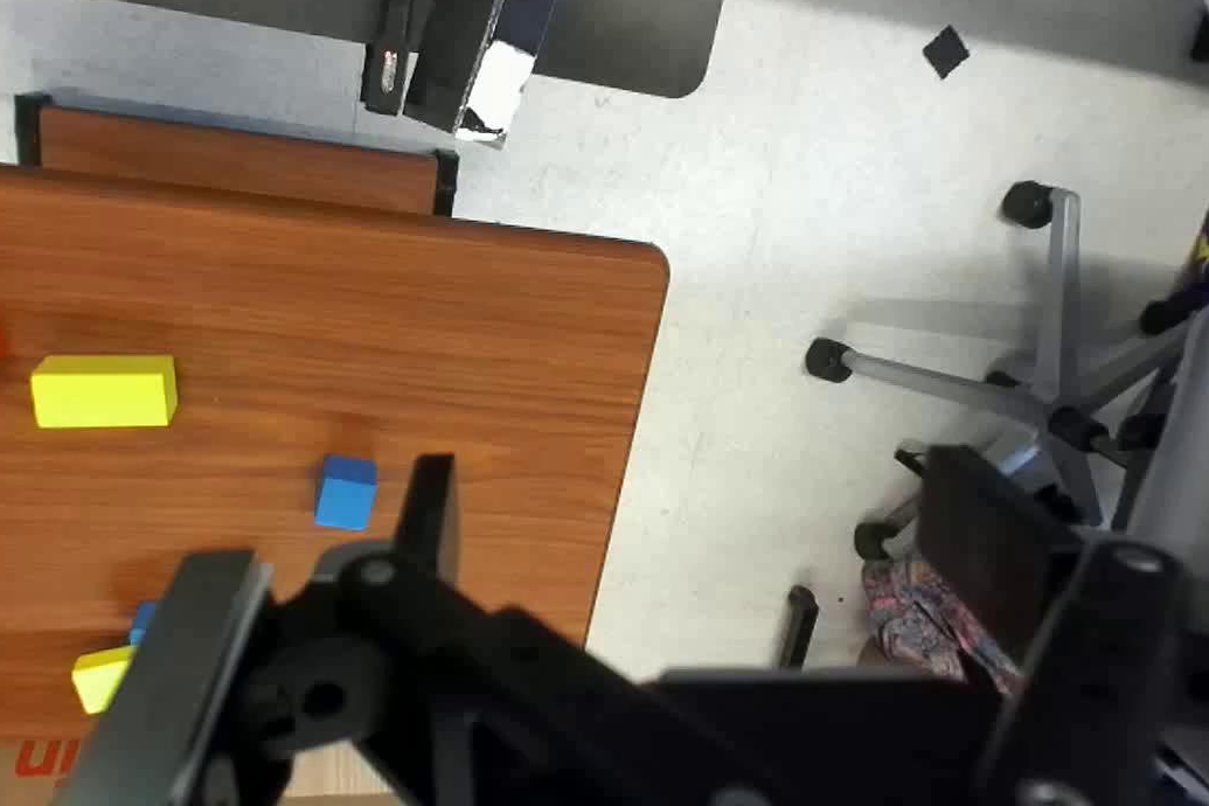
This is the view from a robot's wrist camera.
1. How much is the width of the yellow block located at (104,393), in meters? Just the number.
0.035
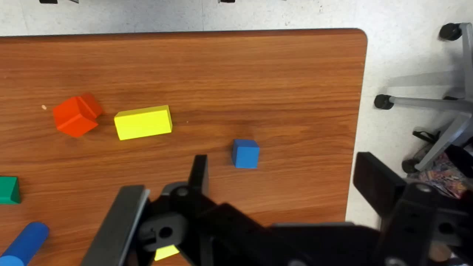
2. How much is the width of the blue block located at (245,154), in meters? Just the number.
0.033
